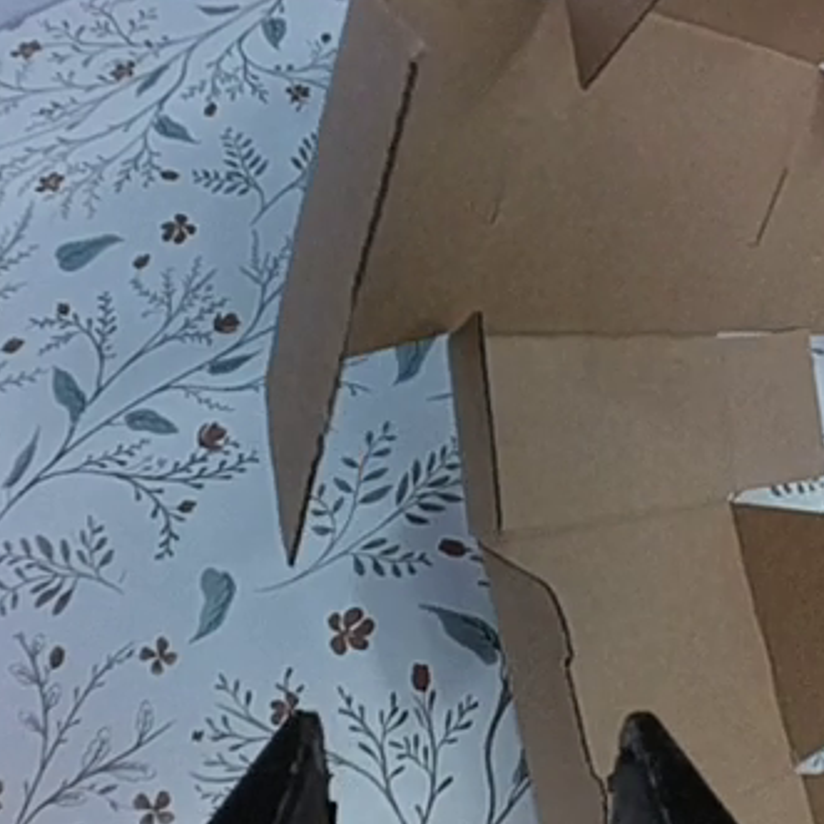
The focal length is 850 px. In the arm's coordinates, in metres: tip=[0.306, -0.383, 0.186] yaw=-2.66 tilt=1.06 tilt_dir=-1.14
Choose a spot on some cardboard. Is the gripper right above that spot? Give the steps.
Cardboard: at (641, 175)
Spot straight below the gripper: (422, 816)
Error right in the picture ≈ 0.052 m
Error up in the picture ≈ 0.160 m
Picture right, in the arm's axes = (cos(yaw), sin(yaw)) = (cos(-2.66), sin(-2.66)) = (-0.886, -0.463)
Picture up, in the arm's axes = (-sin(yaw), cos(yaw)) = (0.463, -0.886)
Move = error right × picture right + error up × picture up = 0.052 × (-0.886, -0.463) + 0.160 × (0.463, -0.886) = (0.028, -0.166) m
New position = tip + move = (0.306, -0.383) + (0.028, -0.166) = (0.334, -0.549) m
Distance to move = √(0.028² + (-0.166)²) = 0.168 m
Lined up (within 0.02 m)? 0.168 ≥ 0.02, so no
